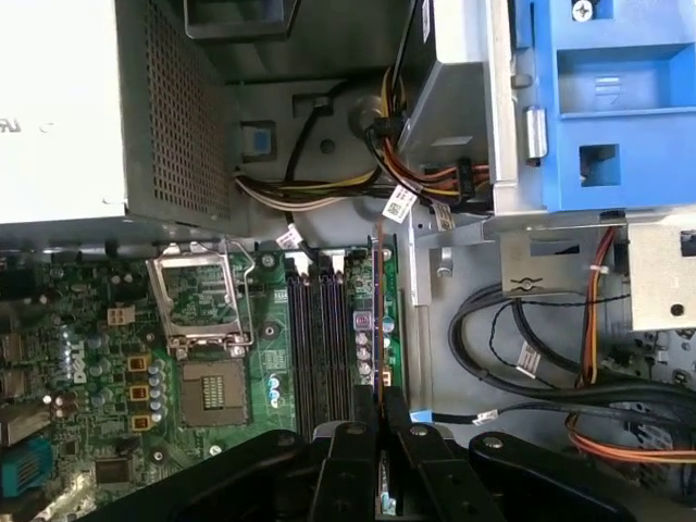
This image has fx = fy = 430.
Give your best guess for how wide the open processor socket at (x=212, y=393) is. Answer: 3.9 centimetres
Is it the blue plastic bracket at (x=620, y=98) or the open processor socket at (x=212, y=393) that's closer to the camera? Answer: the blue plastic bracket
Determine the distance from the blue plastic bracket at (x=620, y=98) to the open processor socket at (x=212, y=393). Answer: 25.1 centimetres
